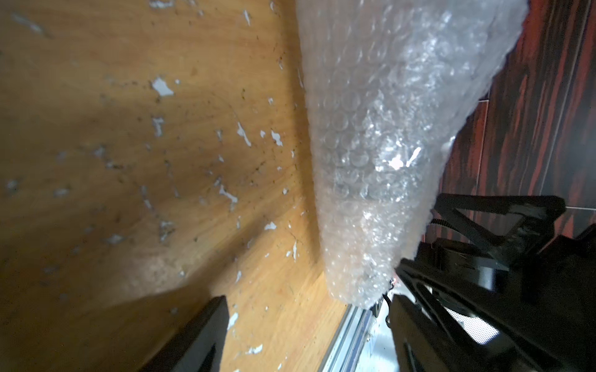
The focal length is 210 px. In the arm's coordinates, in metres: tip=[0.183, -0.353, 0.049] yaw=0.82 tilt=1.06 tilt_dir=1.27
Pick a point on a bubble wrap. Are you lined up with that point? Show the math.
Bubble wrap: at (402, 62)
Spot straight below the gripper: (247, 282)
Error right in the picture ~ 0.021 m
Error up in the picture ~ 0.099 m
Picture right, in the arm's axes = (cos(yaw), sin(yaw)) = (cos(0.82), sin(0.82)) = (0.682, 0.731)
Picture up, in the arm's axes = (-sin(yaw), cos(yaw)) = (-0.731, 0.682)
Move = error right * picture right + error up * picture up = 0.021 * (0.682, 0.731) + 0.099 * (-0.731, 0.682) = (-0.058, 0.083) m
Goal = tip + move = (0.183, -0.353) + (-0.058, 0.083) = (0.125, -0.270) m
Length of the move = sqrt((-0.058)**2 + 0.083**2) = 0.101 m
Lined up (within 0.02 m)? 0.101 >= 0.02, so no
